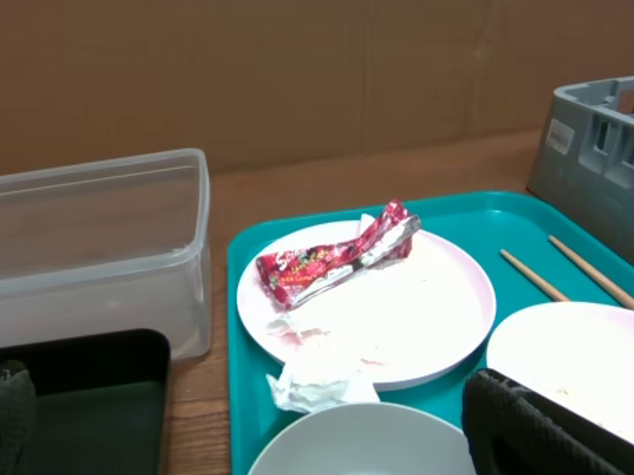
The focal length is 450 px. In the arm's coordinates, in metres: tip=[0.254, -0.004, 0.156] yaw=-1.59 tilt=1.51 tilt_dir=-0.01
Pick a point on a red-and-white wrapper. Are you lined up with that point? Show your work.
Red-and-white wrapper: pixel (299, 273)
Going straight down, the gripper lands: below the image
Offset right in the image ≈ 0.024 m
Offset up in the image ≈ 0.219 m
Image right, in the arm's axes = (cos(yaw), sin(yaw)) = (cos(-1.59), sin(-1.59)) = (-0.019, -1.000)
Image up, in the arm's axes = (-sin(yaw), cos(yaw)) = (1.000, -0.019)
Move = offset right × image right + offset up × image up = 0.024 × (-0.019, -1.000) + 0.219 × (1.000, -0.019) = (0.219, -0.028) m
Goal = tip + move = (0.254, -0.004) + (0.219, -0.028) = (0.473, -0.032) m
Length of the move = √(0.219² + (-0.028)²) = 0.221 m
Lined up (within 0.02 m)? 0.221 ≥ 0.02, so no
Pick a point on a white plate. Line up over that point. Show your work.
White plate: pixel (432, 292)
Going straight down, the gripper lands: below the image
Offset right in the image ≈ 0.124 m
Offset up in the image ≈ 0.208 m
Image right, in the arm's axes = (cos(yaw), sin(yaw)) = (cos(-1.59), sin(-1.59)) = (-0.019, -1.000)
Image up, in the arm's axes = (-sin(yaw), cos(yaw)) = (1.000, -0.019)
Move = offset right × image right + offset up × image up = 0.124 × (-0.019, -1.000) + 0.208 × (1.000, -0.019) = (0.206, -0.128) m
Goal = tip + move = (0.254, -0.004) + (0.206, -0.128) = (0.460, -0.132) m
Length of the move = √(0.206² + (-0.128)²) = 0.243 m
Lined up to begin with (within 0.02 m)? 0.243 ≥ 0.02, so no
